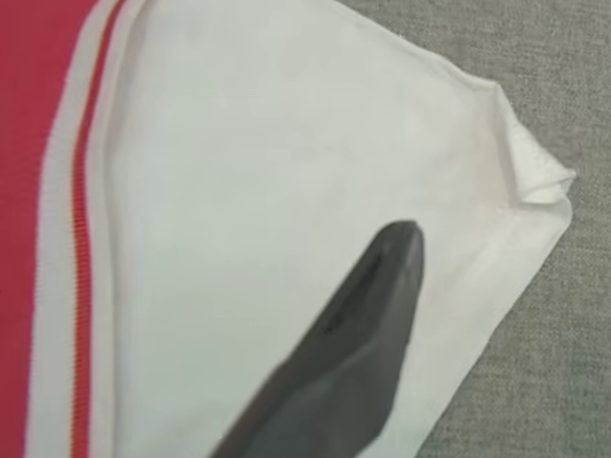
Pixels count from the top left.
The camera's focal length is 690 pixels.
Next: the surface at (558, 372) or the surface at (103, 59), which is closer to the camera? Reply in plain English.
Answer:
When the surface at (558, 372) and the surface at (103, 59) are compared by distance to the camera, the closer is the surface at (558, 372).
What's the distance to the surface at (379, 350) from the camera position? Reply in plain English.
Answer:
From the viewpoint of this photo, the surface at (379, 350) is 9.0 centimetres away.
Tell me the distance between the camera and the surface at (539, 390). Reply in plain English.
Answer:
The surface at (539, 390) is at a depth of 15.4 centimetres.
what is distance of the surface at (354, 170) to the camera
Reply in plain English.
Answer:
The camera sees the surface at (354, 170) at a depth of 17.1 centimetres.
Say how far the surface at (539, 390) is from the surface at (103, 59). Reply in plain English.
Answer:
Measured in 3D, the distance from the surface at (539, 390) to the surface at (103, 59) is 13.0 centimetres.
